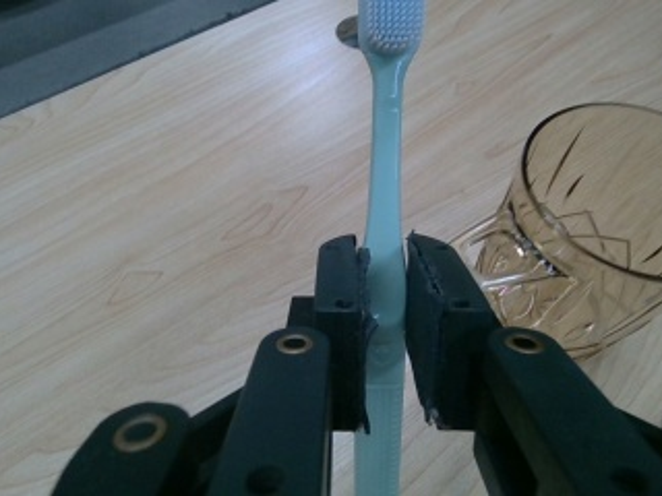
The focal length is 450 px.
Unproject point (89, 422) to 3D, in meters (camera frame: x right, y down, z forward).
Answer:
(-0.113, 0.082, 0.210)

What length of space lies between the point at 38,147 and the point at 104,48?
4.199 ft

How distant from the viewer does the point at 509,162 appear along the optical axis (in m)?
0.286

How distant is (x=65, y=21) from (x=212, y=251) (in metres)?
1.603

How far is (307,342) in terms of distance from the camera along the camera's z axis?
0.072 m

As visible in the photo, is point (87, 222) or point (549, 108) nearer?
point (87, 222)

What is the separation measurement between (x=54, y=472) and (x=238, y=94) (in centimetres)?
25.8

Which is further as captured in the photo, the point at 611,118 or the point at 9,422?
the point at 9,422

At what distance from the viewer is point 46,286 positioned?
250mm

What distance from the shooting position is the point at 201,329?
233 mm

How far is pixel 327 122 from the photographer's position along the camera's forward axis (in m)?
0.312

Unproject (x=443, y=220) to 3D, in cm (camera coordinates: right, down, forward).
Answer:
(6.7, -1.7, 26.5)

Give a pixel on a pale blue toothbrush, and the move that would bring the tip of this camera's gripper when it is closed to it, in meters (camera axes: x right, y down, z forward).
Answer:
[381,187], offset (-0.001, -0.020, -0.015)

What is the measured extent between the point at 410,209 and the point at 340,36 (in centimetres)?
18.4

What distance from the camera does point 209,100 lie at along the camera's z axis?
32.9cm

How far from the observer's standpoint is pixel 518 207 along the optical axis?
0.155 metres

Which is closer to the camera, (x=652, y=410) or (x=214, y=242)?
(x=652, y=410)

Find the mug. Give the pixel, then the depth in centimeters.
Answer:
(613, 222), 20.5 centimeters

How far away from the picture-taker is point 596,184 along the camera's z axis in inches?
7.74
